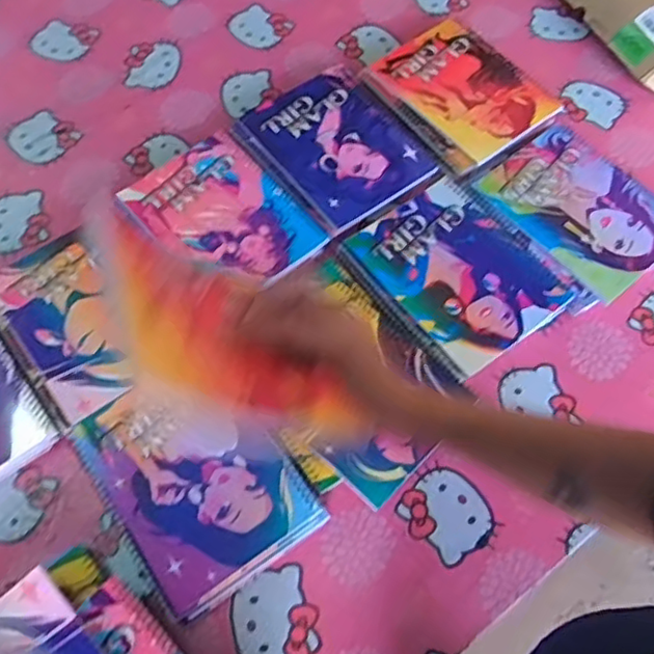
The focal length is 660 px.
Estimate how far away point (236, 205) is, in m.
0.704
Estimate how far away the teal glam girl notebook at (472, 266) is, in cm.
69.0
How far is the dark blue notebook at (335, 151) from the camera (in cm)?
76.7
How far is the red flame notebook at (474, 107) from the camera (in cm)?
80.5
